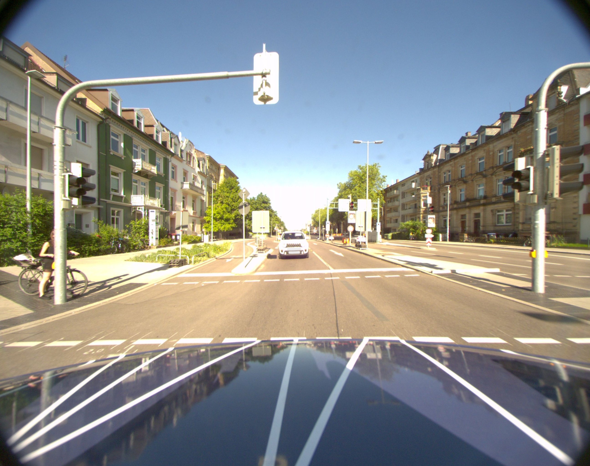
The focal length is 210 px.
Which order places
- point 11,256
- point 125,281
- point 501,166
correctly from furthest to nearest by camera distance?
point 501,166
point 11,256
point 125,281

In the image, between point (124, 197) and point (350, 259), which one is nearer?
point (350, 259)

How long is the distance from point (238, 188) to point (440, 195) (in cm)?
3872

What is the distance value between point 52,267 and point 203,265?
19.0ft

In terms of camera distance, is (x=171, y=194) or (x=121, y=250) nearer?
(x=121, y=250)

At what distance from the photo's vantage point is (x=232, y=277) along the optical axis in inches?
319

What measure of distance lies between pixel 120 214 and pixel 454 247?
35.7 m

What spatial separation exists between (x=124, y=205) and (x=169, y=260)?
15138mm

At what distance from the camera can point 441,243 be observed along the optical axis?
3024 cm

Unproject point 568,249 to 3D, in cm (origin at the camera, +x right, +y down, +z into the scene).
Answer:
(2389, 123, 1819)

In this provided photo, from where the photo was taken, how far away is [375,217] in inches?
2301

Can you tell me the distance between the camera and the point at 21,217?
915 centimetres

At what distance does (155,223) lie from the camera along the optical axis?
18.7 meters

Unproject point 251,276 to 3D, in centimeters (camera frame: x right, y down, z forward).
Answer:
(-175, 163, 819)

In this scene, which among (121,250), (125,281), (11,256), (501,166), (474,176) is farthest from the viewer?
(474,176)

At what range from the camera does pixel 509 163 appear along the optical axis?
26.3 meters

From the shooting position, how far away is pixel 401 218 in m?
52.0

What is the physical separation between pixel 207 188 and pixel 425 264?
132 ft

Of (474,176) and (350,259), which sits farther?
(474,176)

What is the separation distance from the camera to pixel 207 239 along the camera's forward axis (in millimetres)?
30636

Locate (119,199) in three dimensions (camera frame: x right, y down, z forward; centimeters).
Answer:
(-1718, -346, 2018)

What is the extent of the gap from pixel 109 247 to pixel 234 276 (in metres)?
11.4

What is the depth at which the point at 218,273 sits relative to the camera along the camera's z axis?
350 inches
